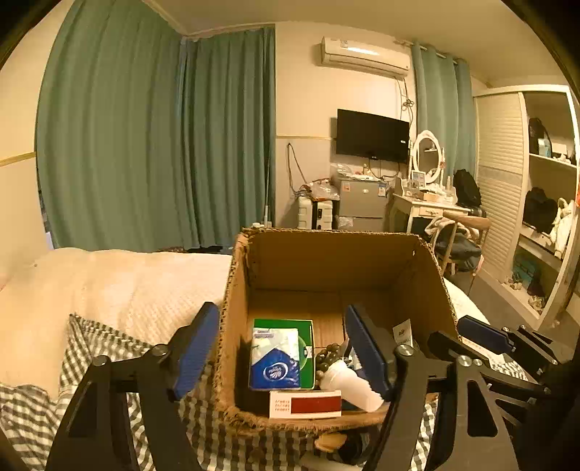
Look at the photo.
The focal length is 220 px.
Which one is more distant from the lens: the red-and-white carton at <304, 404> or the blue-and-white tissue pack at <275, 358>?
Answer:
the blue-and-white tissue pack
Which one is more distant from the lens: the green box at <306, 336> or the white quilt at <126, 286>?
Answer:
the white quilt
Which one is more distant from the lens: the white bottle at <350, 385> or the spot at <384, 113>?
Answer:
the spot at <384, 113>
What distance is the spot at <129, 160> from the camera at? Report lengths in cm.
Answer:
114.8 cm
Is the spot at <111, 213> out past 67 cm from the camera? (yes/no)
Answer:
yes
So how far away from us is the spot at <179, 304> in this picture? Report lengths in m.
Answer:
0.373 m
